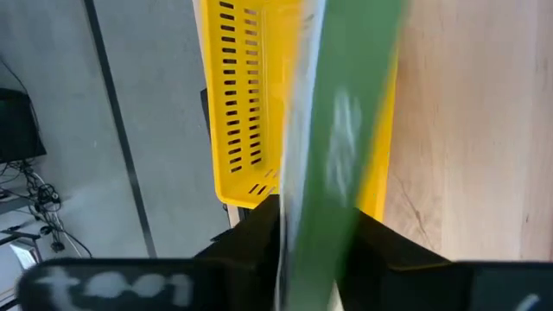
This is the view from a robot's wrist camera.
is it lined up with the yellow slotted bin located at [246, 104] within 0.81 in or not no
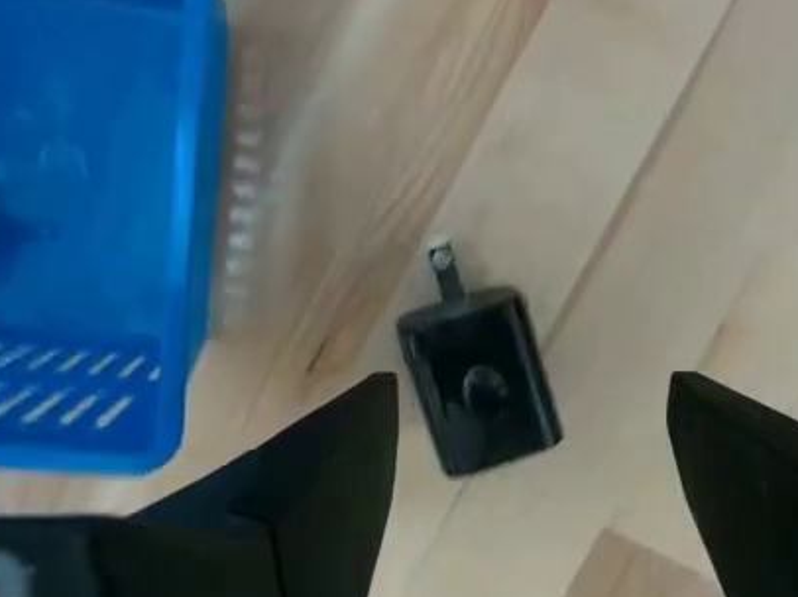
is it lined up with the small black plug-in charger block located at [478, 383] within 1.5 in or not yes
